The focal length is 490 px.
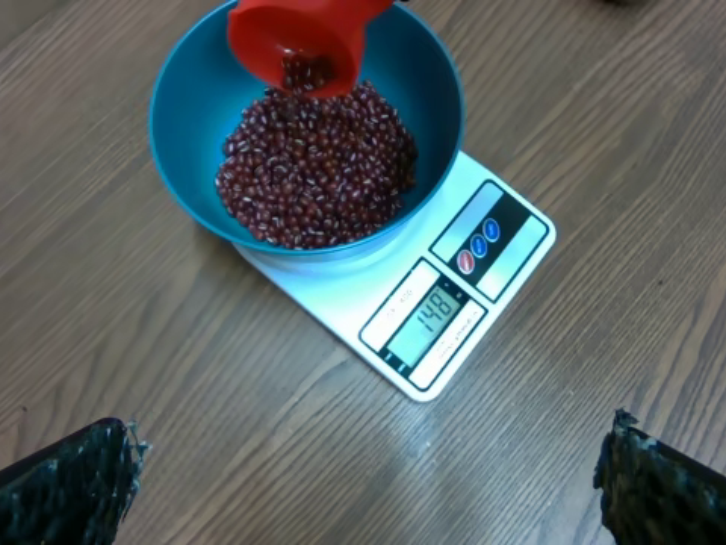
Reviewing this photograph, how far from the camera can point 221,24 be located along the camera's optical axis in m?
0.283

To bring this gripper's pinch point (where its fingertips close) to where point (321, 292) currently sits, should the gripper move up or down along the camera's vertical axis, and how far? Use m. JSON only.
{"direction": "up", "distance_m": 0.021}

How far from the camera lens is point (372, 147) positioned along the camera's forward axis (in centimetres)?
30.6

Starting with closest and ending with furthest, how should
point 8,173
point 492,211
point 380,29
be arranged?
point 380,29 < point 492,211 < point 8,173

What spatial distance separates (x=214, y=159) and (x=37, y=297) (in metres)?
0.161

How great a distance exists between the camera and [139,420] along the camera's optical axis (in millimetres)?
314

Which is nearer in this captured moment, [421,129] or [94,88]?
[421,129]

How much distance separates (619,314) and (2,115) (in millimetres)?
481

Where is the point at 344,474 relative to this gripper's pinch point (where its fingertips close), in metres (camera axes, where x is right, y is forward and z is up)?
(-0.013, 0.206, -0.090)

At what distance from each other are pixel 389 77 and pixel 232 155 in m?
0.112

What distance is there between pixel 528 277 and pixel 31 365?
33.8 cm

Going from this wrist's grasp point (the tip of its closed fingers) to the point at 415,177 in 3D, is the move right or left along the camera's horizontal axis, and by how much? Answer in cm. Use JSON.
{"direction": "right", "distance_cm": 3.2}

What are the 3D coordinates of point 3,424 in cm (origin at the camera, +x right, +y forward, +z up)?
(-23.0, 31.5, -9.7)

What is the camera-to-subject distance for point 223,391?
318 mm

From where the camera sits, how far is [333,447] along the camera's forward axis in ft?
1.004

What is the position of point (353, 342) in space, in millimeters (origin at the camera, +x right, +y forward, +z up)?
(-6, 305, -43)

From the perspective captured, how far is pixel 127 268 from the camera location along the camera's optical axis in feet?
1.130

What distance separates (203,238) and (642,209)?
0.314 m

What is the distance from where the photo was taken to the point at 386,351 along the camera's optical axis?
0.996 ft

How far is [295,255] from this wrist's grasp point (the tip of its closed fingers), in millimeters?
153

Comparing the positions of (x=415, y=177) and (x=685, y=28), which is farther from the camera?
(x=685, y=28)

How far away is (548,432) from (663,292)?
0.126 meters

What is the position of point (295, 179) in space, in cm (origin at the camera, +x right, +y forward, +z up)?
(-4.0, 29.7, 5.6)

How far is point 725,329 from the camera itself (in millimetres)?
321

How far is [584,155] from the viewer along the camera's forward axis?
361 millimetres

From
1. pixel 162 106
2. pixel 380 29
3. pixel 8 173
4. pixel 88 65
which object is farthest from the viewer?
pixel 88 65

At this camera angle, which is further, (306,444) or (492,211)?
(492,211)
